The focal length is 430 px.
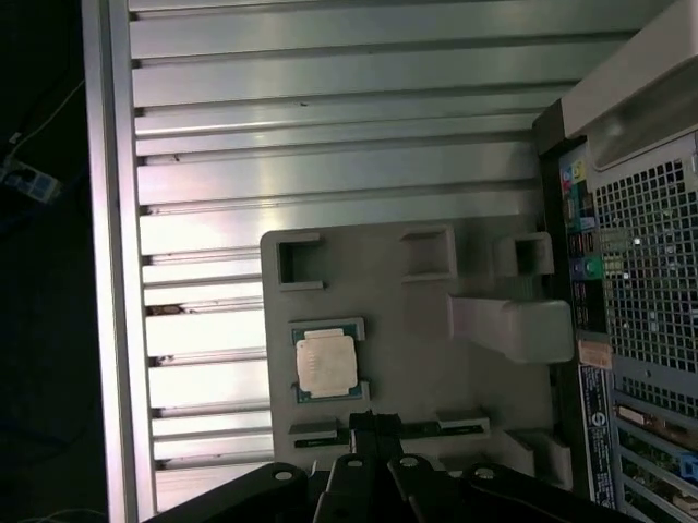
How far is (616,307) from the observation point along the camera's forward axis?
0.277 m

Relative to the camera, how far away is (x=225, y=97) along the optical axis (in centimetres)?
34.5

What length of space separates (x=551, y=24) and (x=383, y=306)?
0.894 ft

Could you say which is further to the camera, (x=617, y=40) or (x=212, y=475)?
(x=617, y=40)

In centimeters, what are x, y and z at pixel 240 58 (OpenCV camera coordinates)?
(-8.8, -16.9, 34.7)

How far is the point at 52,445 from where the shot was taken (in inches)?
44.24

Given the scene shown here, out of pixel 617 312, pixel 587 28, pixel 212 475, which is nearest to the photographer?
pixel 617 312

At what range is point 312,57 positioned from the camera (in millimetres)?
349

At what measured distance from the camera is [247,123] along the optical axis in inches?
13.57

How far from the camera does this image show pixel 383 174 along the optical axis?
0.345m

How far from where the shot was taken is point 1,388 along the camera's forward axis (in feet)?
3.680

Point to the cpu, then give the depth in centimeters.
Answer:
(325, 362), 31.7 centimeters

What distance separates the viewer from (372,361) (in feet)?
1.090

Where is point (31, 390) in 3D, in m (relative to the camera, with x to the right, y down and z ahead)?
(-0.838, 0.327, 1.124)

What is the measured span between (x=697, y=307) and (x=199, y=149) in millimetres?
342

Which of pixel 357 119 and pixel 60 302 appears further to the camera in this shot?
pixel 60 302

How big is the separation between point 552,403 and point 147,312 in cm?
32.6

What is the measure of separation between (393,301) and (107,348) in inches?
8.84
